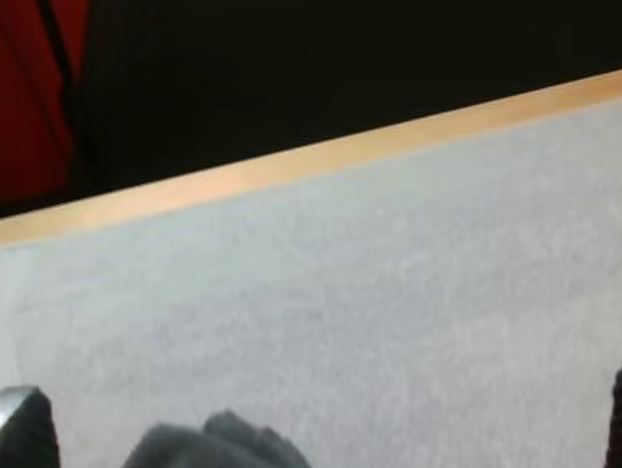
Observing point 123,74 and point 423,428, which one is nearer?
point 423,428

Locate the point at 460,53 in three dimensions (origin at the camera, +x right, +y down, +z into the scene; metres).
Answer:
(0.226, -0.273, 1.470)

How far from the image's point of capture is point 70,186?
5.075 ft

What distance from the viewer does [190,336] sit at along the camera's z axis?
0.724 m

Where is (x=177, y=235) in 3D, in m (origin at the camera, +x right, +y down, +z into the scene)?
(-0.115, 0.001, 0.834)

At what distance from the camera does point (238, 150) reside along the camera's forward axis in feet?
4.992

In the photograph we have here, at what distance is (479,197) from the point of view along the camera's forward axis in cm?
80.5

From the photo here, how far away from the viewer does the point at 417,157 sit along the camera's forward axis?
2.858ft

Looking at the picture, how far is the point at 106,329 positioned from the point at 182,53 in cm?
75.3

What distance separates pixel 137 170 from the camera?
153.4 centimetres

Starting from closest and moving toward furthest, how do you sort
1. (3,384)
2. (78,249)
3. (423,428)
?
(423,428), (3,384), (78,249)

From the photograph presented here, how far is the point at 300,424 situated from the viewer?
2.091 feet

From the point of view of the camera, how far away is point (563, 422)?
602 millimetres

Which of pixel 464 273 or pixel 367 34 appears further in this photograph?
pixel 367 34

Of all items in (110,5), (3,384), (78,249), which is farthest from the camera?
(110,5)

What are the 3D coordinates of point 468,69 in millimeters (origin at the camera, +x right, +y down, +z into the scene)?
(241, -252, 1488)

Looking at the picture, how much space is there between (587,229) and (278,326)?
248mm

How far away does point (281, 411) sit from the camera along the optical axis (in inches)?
25.59

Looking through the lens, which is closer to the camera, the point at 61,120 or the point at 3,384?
the point at 3,384

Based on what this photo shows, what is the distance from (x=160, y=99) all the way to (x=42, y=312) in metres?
0.734

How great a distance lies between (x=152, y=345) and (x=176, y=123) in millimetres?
811

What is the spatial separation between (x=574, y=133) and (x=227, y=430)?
451 millimetres

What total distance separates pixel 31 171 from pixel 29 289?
766 mm
